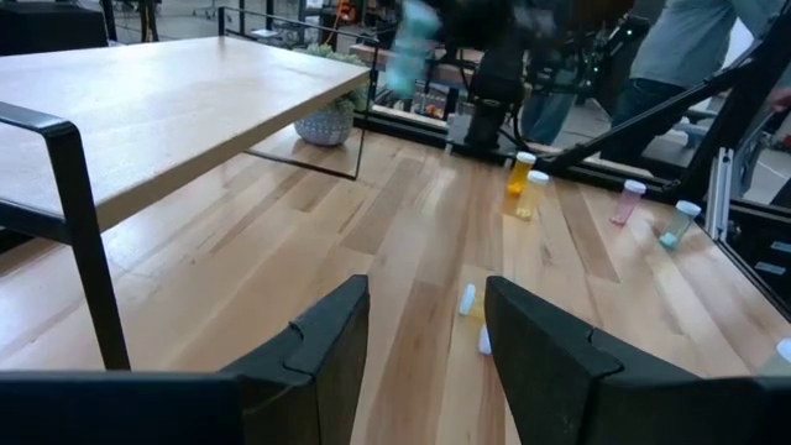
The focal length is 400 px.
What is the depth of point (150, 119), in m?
0.225
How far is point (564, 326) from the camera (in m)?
0.075
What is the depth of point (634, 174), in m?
0.731
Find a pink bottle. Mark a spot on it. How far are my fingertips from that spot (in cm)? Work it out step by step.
Where the fingertips would meet: pixel (435, 295), depth ≈ 11.0 cm
Pink bottle: pixel (633, 193), depth ≈ 55.9 cm
Forward = object depth − fingertip depth = 55.9 − 11.0 = 44.9 cm
Right of the fingertips ≈ 32.0 cm
Down from the fingertips ≈ -6.4 cm
Distance = √(forward² + right² + down²) = √(44.9² + 32.0² + (-6.4)²) = 55.5 cm
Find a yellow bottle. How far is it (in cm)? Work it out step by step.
Position in the image: (525, 160)
Edges: (511, 192), (527, 154)
Apparent size = √((527 − 511)² + (192 − 154)²) = 41 px
True size ≈ 6.2 cm
Depth = focal length × true size ÷ apparent size = 400 × 6.2 ÷ 41 = 60.5 cm
